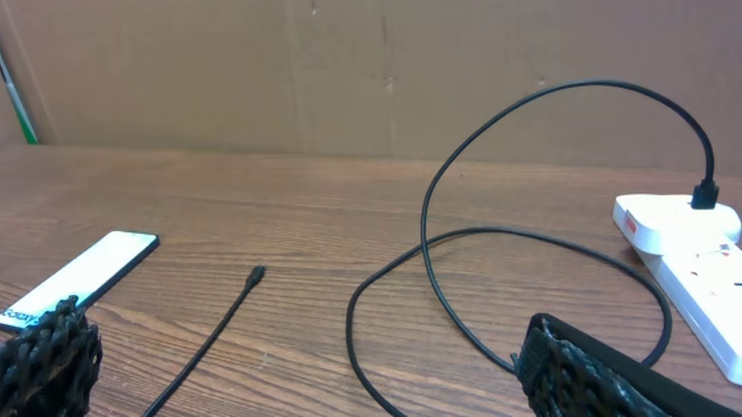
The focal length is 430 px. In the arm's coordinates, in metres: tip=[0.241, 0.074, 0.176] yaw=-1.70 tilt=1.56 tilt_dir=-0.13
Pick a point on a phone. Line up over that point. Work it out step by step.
Phone: at (88, 276)
Spot straight below the gripper: below the picture
Error right in the picture ~ -0.259 m
Error up in the picture ~ 0.280 m
Picture right, in the arm's axes = (cos(yaw), sin(yaw)) = (cos(-1.70), sin(-1.70)) = (-0.129, -0.992)
Picture up, in the arm's axes = (-sin(yaw), cos(yaw)) = (0.992, -0.129)
Move = error right * picture right + error up * picture up = -0.259 * (-0.129, -0.992) + 0.280 * (0.992, -0.129) = (0.311, 0.221) m
Goal = tip + move = (0.241, 0.074) + (0.311, 0.221) = (0.552, 0.295) m
Distance to move = sqrt(0.311**2 + 0.221**2) = 0.382 m
Lined up already (within 0.02 m)? 0.382 >= 0.02, so no
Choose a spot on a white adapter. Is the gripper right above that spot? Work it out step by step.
White adapter: at (684, 238)
Spot straight below the gripper: below the picture
Error right in the picture ~ 0.273 m
Error up in the picture ~ 0.213 m
Picture right, in the arm's axes = (cos(yaw), sin(yaw)) = (cos(-1.70), sin(-1.70)) = (-0.129, -0.992)
Picture up, in the arm's axes = (-sin(yaw), cos(yaw)) = (0.992, -0.129)
Move = error right * picture right + error up * picture up = 0.273 * (-0.129, -0.992) + 0.213 * (0.992, -0.129) = (0.176, -0.298) m
Goal = tip + move = (0.241, 0.074) + (0.176, -0.298) = (0.417, -0.224) m
Distance to move = sqrt(0.176**2 + (-0.298)**2) = 0.346 m
Lined up (within 0.02 m)? 0.346 >= 0.02, so no
